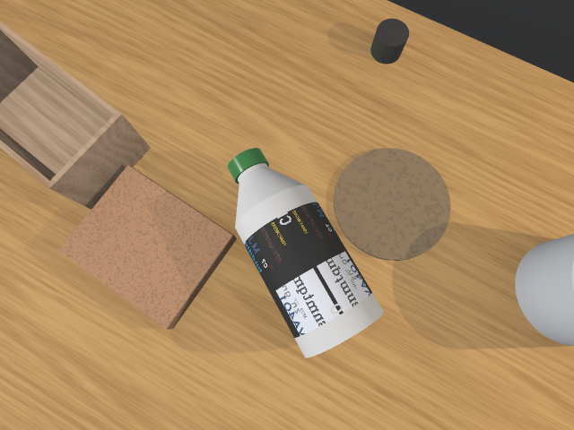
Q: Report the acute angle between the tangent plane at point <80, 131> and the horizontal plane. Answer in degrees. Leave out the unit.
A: 0
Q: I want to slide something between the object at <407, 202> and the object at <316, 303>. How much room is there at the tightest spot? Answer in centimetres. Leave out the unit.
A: 2.1
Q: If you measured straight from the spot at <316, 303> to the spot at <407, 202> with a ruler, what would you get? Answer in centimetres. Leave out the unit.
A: 13.2
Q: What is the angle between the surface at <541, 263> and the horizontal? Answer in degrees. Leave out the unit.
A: 89
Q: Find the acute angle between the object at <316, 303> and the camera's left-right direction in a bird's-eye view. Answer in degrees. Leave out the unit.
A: 61
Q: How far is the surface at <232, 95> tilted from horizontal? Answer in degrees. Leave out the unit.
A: 0
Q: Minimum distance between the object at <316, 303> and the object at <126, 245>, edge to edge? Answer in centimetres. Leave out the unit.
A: 0.7
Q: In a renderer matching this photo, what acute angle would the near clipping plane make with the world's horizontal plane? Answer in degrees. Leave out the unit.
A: 14
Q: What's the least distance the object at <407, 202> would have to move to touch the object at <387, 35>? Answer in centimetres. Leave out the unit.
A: 8.7
